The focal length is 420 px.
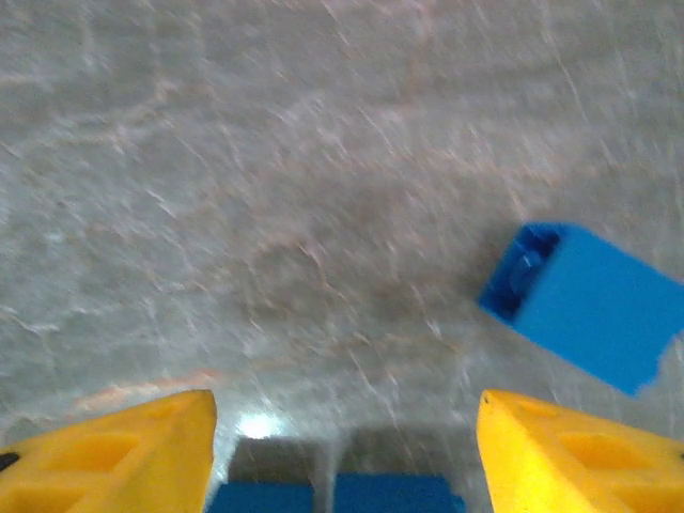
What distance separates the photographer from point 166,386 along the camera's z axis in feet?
0.466

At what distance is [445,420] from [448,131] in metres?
0.097

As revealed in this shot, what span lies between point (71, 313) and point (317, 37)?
0.123 metres

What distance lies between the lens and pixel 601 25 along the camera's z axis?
0.131 m

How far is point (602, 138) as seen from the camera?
0.134 meters

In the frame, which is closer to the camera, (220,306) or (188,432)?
(188,432)

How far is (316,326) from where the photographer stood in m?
0.140

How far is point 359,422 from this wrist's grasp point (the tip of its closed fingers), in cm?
5.5

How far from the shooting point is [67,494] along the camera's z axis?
5.7cm

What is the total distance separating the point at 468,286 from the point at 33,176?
5.84 inches

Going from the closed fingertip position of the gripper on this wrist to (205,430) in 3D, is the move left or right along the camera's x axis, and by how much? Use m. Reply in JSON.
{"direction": "left", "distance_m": 0.030}

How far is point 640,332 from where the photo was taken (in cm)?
10.8

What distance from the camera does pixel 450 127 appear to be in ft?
0.441

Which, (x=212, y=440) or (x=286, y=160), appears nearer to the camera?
(x=212, y=440)

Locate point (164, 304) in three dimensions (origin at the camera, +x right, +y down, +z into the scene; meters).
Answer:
(-0.061, 0.017, 0.140)

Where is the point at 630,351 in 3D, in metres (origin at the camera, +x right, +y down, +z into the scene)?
(0.074, 0.026, 0.108)

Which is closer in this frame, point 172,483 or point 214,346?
point 172,483

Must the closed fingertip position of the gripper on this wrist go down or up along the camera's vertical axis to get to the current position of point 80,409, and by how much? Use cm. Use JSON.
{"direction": "down", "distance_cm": 1.9}

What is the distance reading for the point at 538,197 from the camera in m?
0.136

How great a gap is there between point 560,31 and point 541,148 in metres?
0.037

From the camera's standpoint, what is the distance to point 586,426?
0.072 metres

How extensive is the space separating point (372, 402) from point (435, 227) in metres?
0.063

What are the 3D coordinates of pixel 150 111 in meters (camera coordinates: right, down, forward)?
(-0.064, -0.046, 0.135)

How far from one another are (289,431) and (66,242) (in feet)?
0.323

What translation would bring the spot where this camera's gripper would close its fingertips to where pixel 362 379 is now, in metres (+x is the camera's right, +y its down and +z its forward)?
(0.005, 0.008, 0.048)
